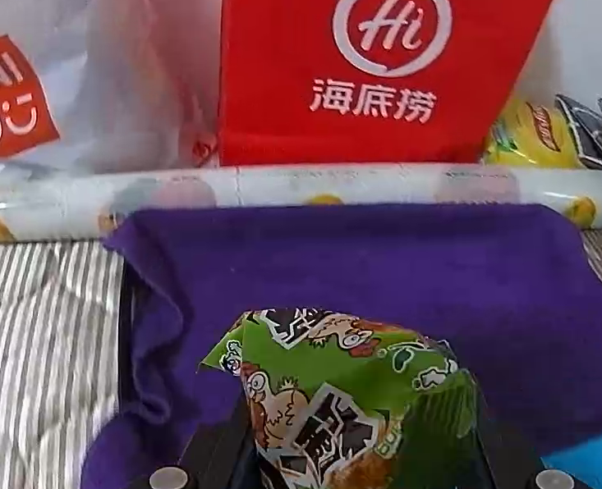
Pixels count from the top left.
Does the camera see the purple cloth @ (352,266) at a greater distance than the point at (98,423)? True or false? True.
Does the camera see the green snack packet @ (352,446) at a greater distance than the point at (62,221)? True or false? False.
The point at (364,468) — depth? 77 mm.
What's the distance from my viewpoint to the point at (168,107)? 369 mm.
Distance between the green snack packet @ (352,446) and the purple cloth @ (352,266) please 279 mm.
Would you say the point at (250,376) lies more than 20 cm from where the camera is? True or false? False.
